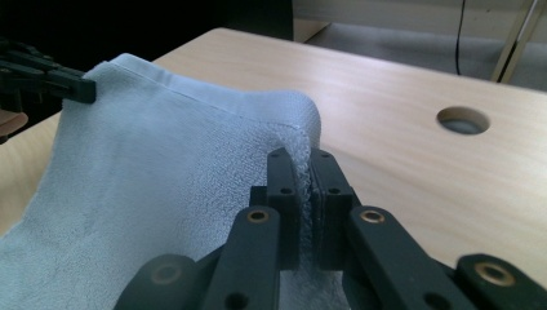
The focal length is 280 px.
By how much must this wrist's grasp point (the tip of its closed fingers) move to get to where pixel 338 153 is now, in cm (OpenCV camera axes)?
(6.2, -0.8, 19.0)

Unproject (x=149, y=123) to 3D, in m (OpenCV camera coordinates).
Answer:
(-0.104, -0.026, 0.235)

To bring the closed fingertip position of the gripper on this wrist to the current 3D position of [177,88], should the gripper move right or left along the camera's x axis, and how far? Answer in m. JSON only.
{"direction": "left", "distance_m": 0.091}

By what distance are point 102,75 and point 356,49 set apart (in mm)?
1756

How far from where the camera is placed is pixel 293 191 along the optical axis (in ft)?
0.260

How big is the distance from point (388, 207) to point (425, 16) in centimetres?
132.3

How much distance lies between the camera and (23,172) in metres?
0.389

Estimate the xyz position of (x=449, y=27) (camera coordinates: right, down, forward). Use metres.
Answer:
(0.764, -0.549, 1.204)

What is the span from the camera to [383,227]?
6.5cm

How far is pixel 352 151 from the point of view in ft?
0.982

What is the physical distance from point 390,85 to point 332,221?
13.46 inches

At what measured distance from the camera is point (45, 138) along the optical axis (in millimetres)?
443

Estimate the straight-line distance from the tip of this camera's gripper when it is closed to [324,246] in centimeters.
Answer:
3.8

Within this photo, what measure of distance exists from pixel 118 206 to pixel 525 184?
0.341 meters

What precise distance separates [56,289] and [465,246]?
31.5cm

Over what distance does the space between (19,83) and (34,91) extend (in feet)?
0.042

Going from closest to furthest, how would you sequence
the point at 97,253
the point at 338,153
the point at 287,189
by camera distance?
the point at 287,189 → the point at 97,253 → the point at 338,153

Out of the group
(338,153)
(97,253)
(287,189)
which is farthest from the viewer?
(338,153)

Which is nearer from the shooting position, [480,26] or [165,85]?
[165,85]

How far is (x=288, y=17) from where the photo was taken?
1.282 metres

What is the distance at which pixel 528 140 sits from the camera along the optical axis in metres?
0.268

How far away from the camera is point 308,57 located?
46.9 cm

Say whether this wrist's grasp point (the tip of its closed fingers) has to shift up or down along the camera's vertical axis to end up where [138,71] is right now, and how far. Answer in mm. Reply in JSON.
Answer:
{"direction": "up", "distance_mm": 84}

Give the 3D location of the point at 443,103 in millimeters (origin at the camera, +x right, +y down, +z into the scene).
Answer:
(199, -59, 326)

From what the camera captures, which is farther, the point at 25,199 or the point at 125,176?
the point at 25,199

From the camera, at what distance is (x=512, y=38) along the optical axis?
1084mm
